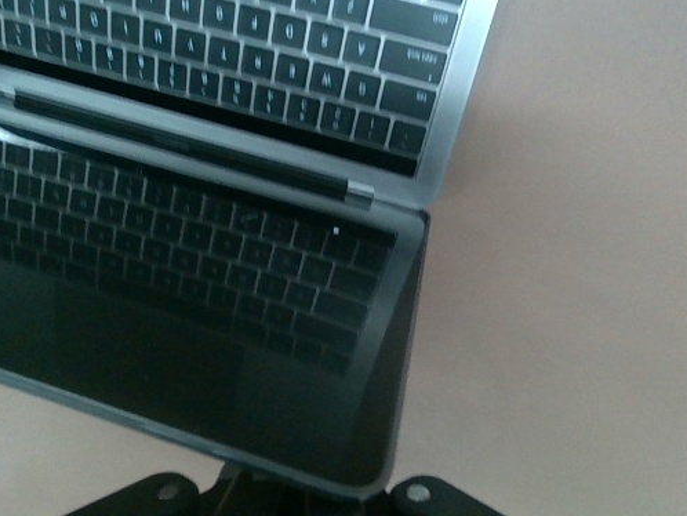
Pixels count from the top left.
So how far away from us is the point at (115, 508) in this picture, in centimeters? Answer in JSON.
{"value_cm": 10.6}
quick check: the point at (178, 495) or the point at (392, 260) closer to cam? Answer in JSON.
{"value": "point at (178, 495)"}
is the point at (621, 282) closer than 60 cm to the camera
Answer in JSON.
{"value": true}
